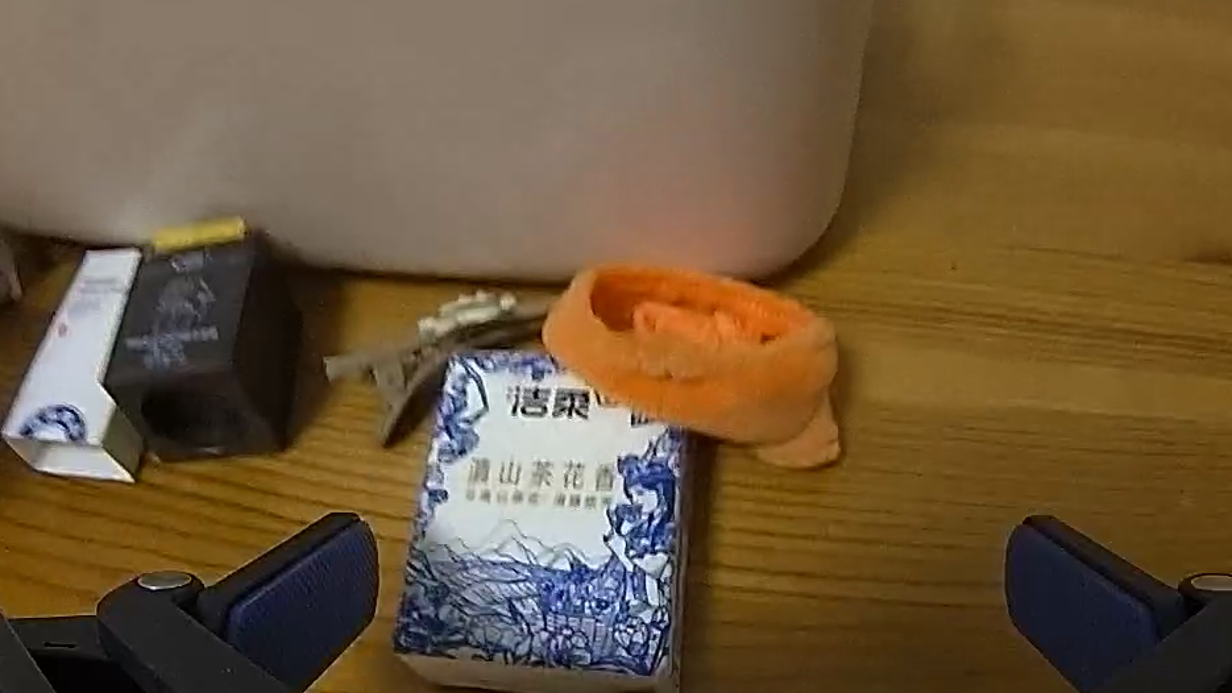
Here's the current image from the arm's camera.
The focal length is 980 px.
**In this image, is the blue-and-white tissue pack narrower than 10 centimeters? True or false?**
True.

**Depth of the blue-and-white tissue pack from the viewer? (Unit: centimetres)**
About 17.0 centimeters from the camera.

